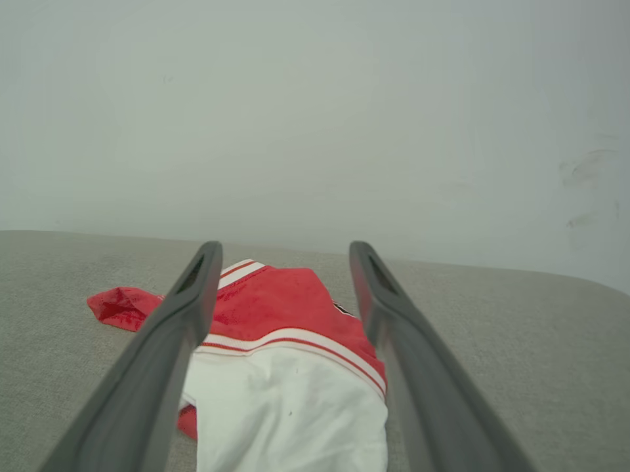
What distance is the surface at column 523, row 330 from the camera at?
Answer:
approximately 33.3 cm
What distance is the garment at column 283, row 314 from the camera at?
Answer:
approximately 25.2 cm
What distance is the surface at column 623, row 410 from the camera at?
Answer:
approximately 25.6 cm
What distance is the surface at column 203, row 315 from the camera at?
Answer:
approximately 8.3 cm
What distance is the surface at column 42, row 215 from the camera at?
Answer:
approximately 71.1 cm
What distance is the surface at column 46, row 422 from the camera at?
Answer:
approximately 20.5 cm
